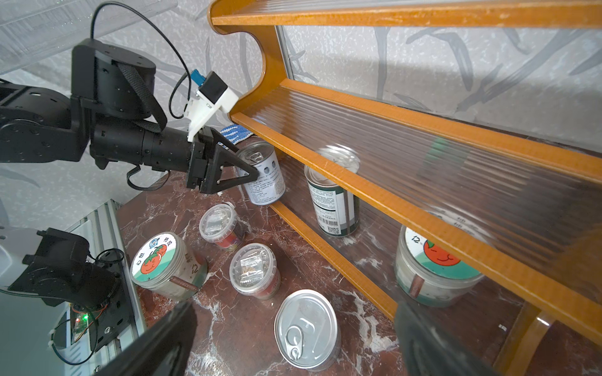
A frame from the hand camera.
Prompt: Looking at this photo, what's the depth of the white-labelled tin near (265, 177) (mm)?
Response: 368

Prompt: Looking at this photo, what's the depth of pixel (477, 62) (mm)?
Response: 423

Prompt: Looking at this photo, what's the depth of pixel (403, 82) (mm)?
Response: 549

